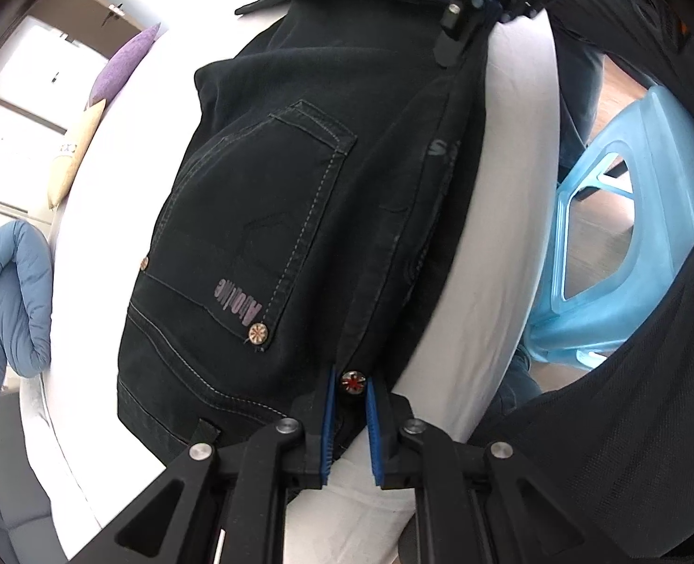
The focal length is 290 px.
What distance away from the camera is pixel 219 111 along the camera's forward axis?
197 millimetres

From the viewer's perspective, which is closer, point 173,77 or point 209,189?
point 209,189

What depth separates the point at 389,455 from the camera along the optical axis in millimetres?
69

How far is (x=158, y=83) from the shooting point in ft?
1.286

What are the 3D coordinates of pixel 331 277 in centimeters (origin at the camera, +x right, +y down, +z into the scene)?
(-0.7, -0.2, 13.4)

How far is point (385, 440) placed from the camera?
73 mm

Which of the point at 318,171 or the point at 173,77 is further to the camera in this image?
the point at 173,77

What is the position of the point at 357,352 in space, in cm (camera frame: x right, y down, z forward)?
(0.4, 2.9, 11.7)

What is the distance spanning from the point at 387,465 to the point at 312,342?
76 mm

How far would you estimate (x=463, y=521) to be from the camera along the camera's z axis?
0.136 ft

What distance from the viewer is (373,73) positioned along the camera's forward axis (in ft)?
0.461

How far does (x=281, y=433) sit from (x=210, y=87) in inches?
11.16

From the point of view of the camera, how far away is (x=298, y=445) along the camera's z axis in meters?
0.075

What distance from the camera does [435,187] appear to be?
0.377ft

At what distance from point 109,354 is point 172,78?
0.477 meters

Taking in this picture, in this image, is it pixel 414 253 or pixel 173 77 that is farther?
pixel 173 77

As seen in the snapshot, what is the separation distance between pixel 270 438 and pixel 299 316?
0.069 m
